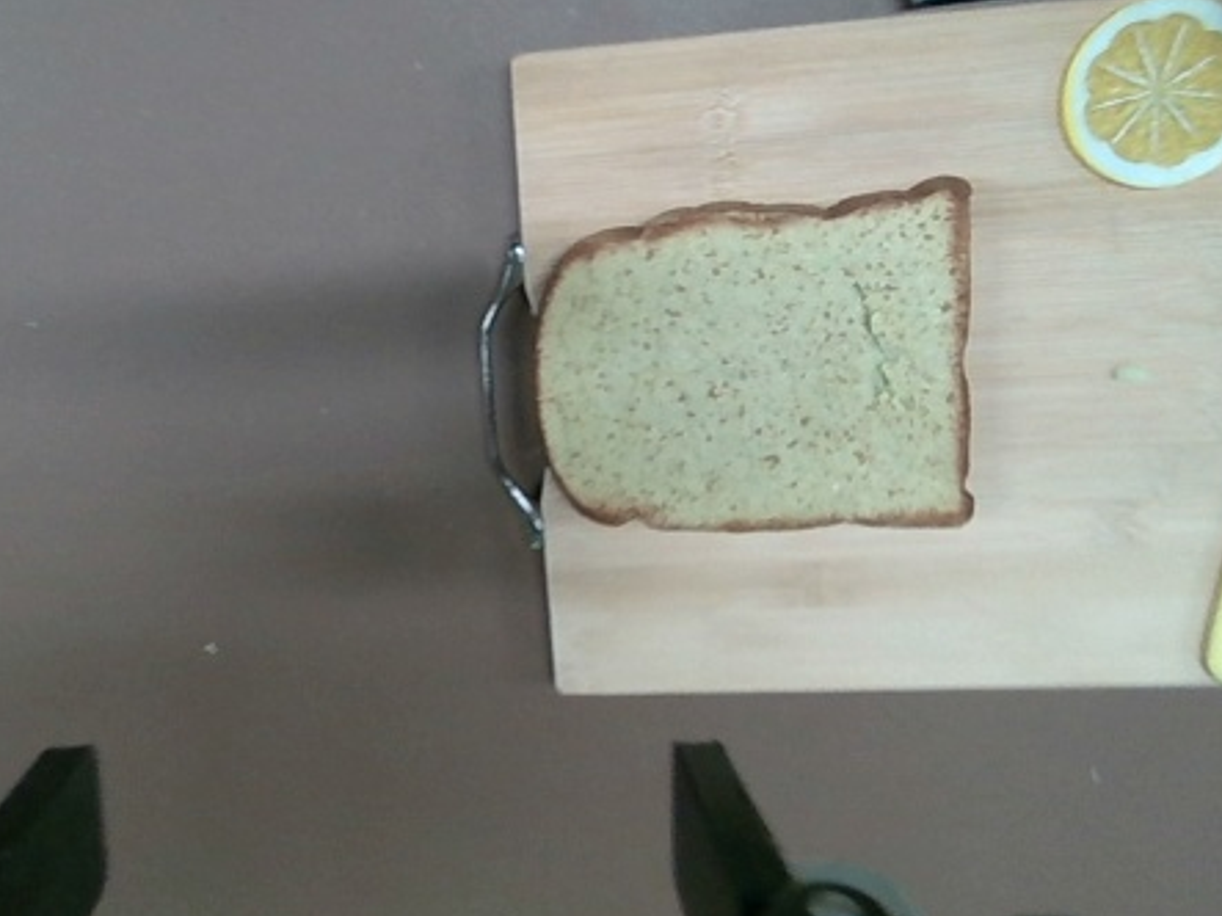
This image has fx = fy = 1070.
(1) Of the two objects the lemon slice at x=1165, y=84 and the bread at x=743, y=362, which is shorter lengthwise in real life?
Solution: the lemon slice
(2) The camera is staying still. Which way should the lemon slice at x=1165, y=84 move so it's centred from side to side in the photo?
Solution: left
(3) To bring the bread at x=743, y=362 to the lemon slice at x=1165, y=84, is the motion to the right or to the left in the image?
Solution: right
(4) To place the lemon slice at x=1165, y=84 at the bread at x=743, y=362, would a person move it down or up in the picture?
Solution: down
